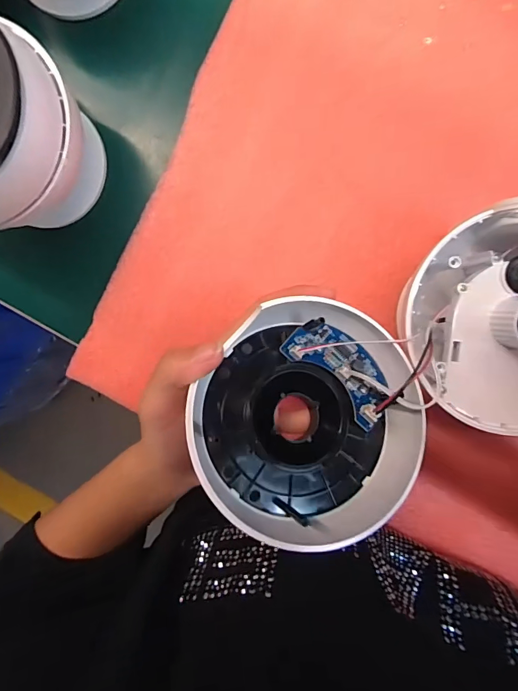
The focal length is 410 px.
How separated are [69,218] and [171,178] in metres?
0.085

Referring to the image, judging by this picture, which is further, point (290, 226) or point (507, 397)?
point (290, 226)

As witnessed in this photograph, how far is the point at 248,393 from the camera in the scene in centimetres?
21.9

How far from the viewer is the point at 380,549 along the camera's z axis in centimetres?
26.4

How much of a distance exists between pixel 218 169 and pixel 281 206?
5.1cm

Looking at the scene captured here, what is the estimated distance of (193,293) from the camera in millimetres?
308

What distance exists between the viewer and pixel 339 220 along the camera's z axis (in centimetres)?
29.3

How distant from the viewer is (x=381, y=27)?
0.276 meters

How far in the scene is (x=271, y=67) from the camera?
285 mm

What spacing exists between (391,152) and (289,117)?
7.4 centimetres

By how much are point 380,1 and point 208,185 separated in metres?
0.164

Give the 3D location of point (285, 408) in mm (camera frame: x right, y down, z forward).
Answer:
(16, 38, 251)

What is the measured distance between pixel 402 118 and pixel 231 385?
21.6cm

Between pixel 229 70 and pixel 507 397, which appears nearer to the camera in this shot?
pixel 507 397

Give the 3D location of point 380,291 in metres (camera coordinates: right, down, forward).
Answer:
(0.084, -0.037, 0.288)

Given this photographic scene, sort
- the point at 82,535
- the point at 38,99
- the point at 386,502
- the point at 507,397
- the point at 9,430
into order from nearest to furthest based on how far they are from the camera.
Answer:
the point at 386,502 < the point at 38,99 < the point at 507,397 < the point at 82,535 < the point at 9,430

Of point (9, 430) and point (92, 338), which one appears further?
point (9, 430)

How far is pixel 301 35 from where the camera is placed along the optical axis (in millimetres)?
281

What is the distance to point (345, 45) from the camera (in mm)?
278

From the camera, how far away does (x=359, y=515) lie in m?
0.202

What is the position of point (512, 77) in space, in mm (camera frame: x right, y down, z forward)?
(168, -178, 275)

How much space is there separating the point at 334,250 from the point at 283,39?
0.481 ft

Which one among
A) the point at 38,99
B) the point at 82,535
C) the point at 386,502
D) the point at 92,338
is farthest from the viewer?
the point at 92,338
